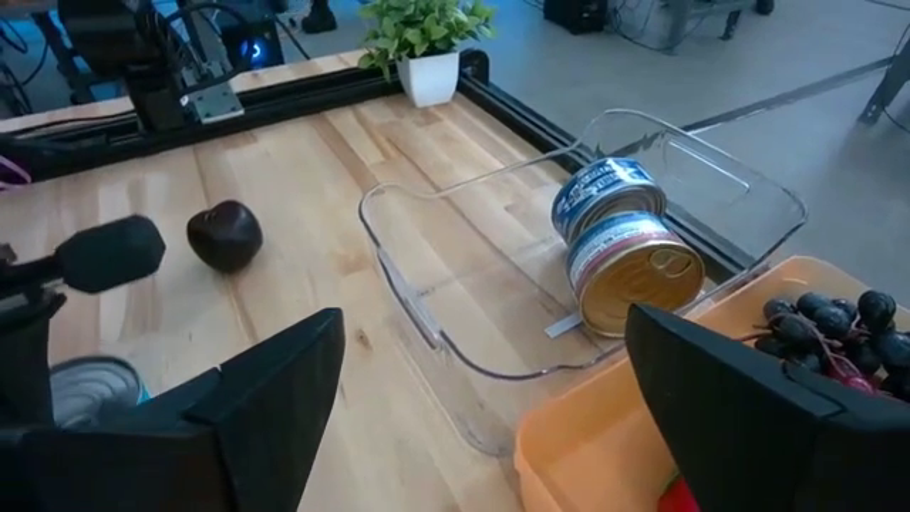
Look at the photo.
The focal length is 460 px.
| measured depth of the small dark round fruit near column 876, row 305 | 25.9 centimetres. |
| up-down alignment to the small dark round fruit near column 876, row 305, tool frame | Down by 6.3 centimetres. |
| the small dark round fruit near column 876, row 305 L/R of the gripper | Right. |
